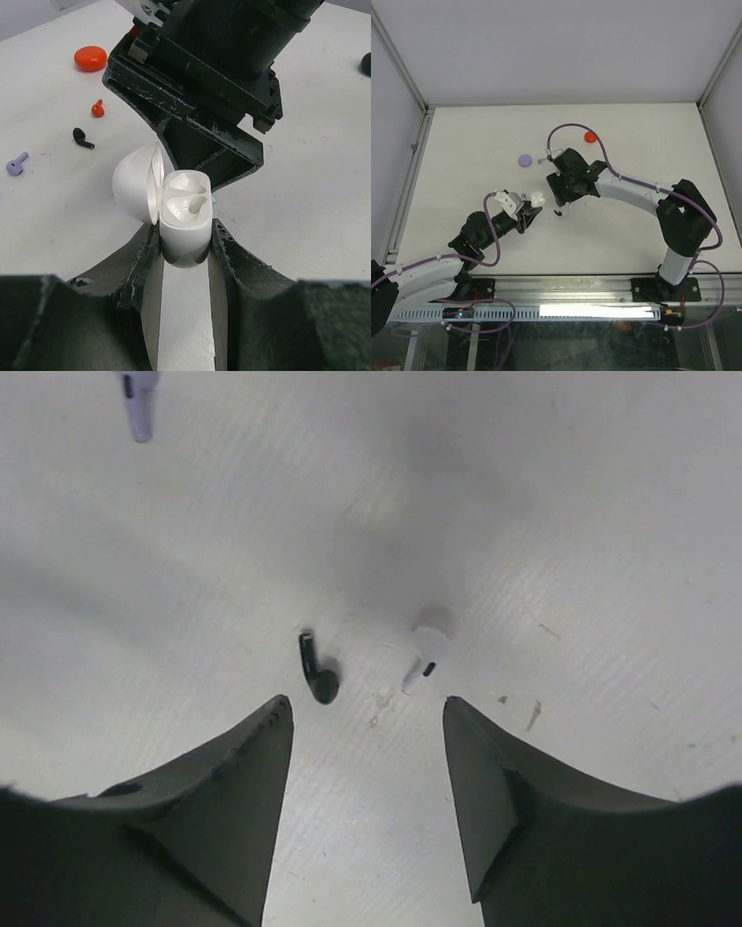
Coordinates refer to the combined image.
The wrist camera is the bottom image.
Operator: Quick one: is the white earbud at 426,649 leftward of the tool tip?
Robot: no
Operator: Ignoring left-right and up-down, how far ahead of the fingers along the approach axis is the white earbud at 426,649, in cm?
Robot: 4.6 centimeters.
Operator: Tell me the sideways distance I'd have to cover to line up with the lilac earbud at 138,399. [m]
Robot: Looks like 0.089 meters to the left.
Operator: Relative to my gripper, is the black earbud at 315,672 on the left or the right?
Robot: I'd say left.
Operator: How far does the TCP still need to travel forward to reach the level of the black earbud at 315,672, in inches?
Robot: 1.6 inches along the approach axis.
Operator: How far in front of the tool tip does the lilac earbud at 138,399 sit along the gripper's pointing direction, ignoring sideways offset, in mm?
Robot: Looks like 102 millimeters.
